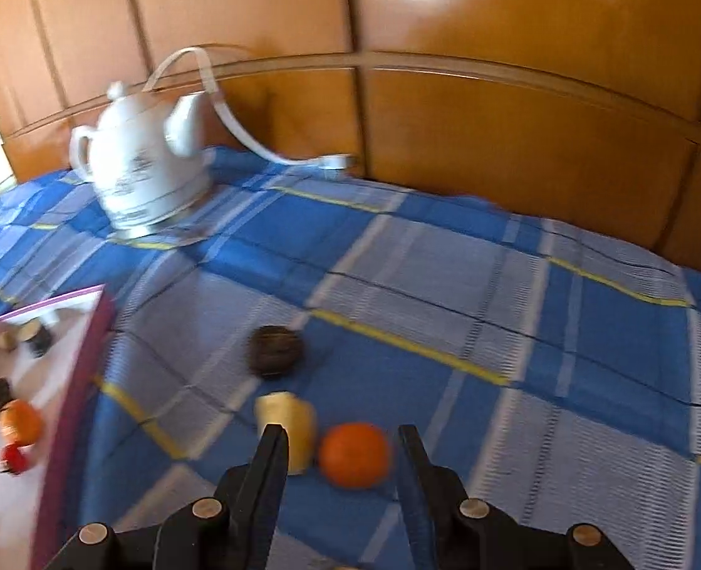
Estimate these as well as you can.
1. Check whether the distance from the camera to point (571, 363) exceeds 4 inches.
yes
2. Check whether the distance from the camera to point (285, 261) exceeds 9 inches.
yes
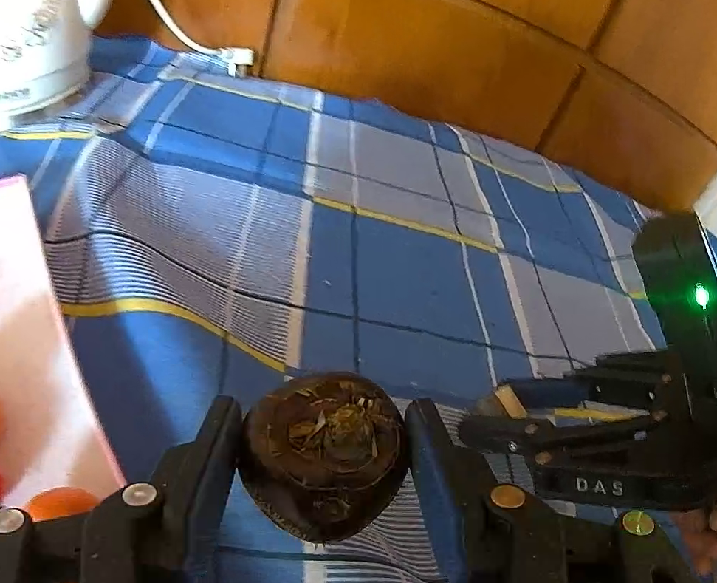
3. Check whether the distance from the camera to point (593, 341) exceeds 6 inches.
yes
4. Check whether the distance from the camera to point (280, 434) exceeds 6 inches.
no
